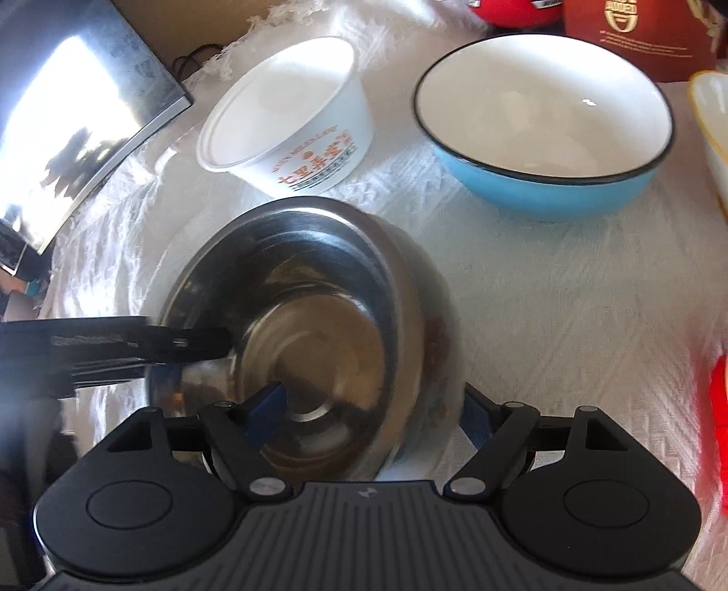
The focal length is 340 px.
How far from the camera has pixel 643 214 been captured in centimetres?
14.7

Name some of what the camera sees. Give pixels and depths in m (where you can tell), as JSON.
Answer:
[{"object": "blue enamel bowl", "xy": [546, 123], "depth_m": 0.183}, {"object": "yellow-rimmed white dish", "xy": [710, 123]}, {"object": "dark panel", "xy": [78, 114]}, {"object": "steel bowl", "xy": [310, 318], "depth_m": 0.159}, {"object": "white paper bowl", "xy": [291, 114], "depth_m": 0.287}]

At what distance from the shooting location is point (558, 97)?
0.518ft

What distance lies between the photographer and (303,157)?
0.206 metres

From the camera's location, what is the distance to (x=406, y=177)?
22.6cm

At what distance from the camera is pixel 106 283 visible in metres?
0.329

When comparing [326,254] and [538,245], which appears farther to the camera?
[538,245]

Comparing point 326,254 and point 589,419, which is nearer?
point 589,419

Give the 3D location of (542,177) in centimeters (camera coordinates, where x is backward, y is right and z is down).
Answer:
(-11.0, 6.6, -5.0)

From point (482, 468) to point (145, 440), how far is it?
0.082m

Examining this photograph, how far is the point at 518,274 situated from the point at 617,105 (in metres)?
0.122

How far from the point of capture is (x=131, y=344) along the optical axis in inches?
5.23

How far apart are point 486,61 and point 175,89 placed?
31.0 centimetres

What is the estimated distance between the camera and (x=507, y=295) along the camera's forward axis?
0.169 meters

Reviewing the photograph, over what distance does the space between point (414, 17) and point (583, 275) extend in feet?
0.996

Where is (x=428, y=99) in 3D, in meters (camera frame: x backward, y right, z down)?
(-0.156, 0.032, -0.112)

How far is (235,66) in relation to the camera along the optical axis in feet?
0.964

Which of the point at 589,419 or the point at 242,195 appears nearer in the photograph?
the point at 589,419
